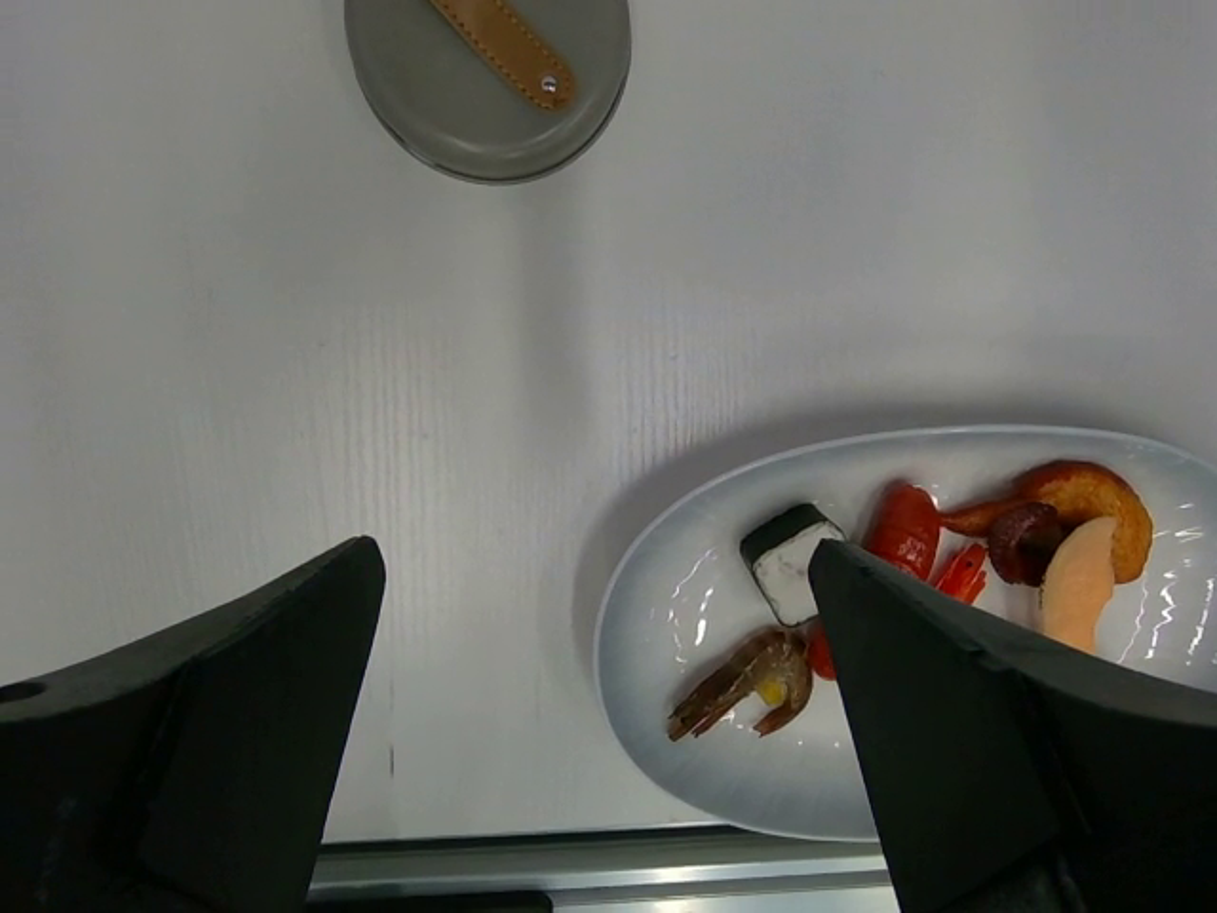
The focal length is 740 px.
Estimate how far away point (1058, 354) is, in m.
0.337
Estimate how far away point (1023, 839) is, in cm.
7.6
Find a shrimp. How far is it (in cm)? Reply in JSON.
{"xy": [767, 664], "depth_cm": 33.6}
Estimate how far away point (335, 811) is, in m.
0.349
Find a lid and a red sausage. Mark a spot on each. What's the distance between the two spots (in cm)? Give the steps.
Lid: pixel (497, 90), depth: about 27.5 cm
Red sausage: pixel (906, 527), depth: about 31.8 cm
Gap in the image plane: about 23.8 cm
Depth gap = 31.8 - 27.5 = 4.3 cm
Distance = sqrt(gap in the image plane^2 + depth gap^2) = sqrt(23.8^2 + 4.3^2) = 24.2 cm
